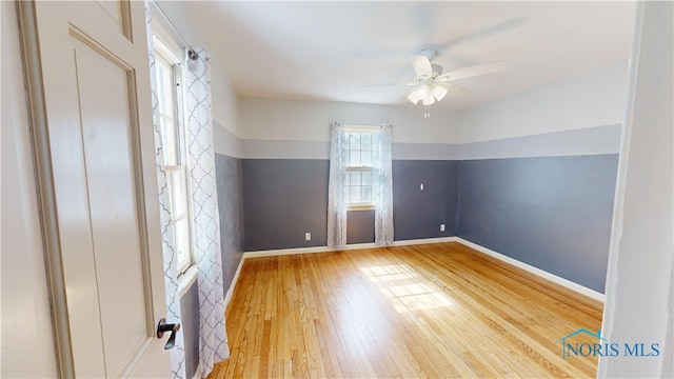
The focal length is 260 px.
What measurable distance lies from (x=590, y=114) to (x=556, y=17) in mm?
1557

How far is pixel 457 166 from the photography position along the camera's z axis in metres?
4.52

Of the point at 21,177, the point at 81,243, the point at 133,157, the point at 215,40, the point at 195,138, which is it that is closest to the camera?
the point at 21,177

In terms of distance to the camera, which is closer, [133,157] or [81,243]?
[81,243]

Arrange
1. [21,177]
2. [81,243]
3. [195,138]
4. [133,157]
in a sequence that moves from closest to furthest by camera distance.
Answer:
[21,177], [81,243], [133,157], [195,138]

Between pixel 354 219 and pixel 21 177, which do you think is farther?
pixel 354 219

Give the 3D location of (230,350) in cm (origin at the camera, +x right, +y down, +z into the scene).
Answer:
(-79, 119, 189)

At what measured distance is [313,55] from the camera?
2.29 metres

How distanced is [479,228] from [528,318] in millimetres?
1929

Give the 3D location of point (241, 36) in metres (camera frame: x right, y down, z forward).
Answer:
(-0.73, -1.18, 1.97)

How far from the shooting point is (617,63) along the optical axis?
240 cm

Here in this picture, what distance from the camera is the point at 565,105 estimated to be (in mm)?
2863

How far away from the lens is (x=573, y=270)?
9.12ft

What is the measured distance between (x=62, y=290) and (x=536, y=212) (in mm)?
3998

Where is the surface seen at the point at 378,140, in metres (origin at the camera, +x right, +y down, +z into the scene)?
(0.67, -0.79, 4.11)

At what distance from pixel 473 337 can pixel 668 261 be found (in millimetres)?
2222

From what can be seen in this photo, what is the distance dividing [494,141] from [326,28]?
311cm

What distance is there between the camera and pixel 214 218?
5.83ft

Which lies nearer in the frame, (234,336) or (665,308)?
(665,308)

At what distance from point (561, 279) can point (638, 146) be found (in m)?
3.60

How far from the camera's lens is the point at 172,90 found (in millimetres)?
1566

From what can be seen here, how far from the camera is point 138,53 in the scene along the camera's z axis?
73 centimetres

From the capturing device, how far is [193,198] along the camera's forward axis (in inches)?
64.6
